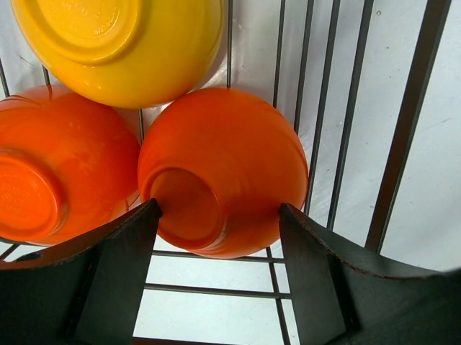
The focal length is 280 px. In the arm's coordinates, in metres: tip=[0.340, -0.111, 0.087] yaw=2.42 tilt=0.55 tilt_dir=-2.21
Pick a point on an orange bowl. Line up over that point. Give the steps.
Orange bowl: pixel (223, 158)
Going straight down, the gripper lands at: (218, 207)
Error right in the image ≈ 0.003 m
Error up in the image ≈ 0.028 m
Image right, in the arm's axes = (cos(yaw), sin(yaw)) = (cos(2.42), sin(2.42)) = (-0.751, 0.661)
Image up, in the arm's axes = (-sin(yaw), cos(yaw)) = (-0.661, -0.751)
Move = error right × image right + error up × image up = 0.003 × (-0.751, 0.661) + 0.028 × (-0.661, -0.751) = (-0.021, -0.019) m
Target = tip + move = (0.340, -0.111) + (-0.021, -0.019) = (0.319, -0.130) m
Length of the move = √((-0.021)² + (-0.019)²) = 0.028 m
Lined up to begin with (within 0.02 m)? 0.028 ≥ 0.02, so no
